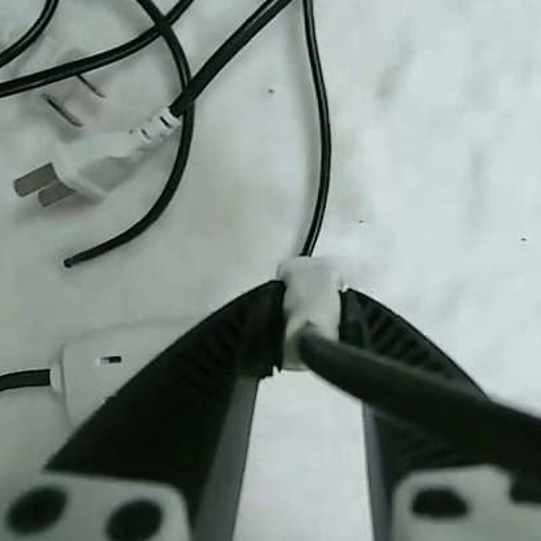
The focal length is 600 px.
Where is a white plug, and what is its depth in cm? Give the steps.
Location: (309, 281)
Opposite edges: (284, 314), (340, 310)
Size in the image = sqrt((340 - 284)^2 + (314 - 310)^2) = 56 px
Real size: about 1.2 cm
Distance from the camera = focal length * real size / size in the image = 600 * 1.2 / 56 = 12.9 cm
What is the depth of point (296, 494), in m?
0.191
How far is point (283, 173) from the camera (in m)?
0.197
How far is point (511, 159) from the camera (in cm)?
18.9
